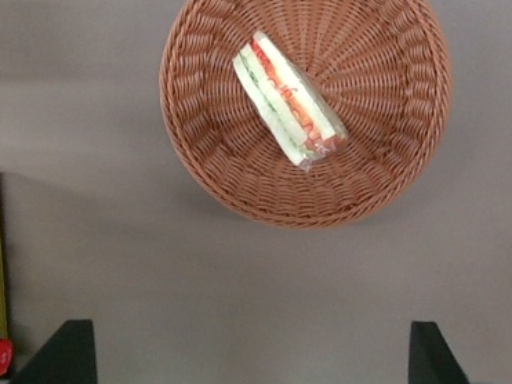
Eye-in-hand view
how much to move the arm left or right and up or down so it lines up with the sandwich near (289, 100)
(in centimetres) right: 0.7 and up: 4.9
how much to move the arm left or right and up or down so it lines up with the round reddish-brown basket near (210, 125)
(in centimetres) left: 8.0 and up: 1.7
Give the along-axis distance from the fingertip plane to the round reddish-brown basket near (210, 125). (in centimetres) 43.4
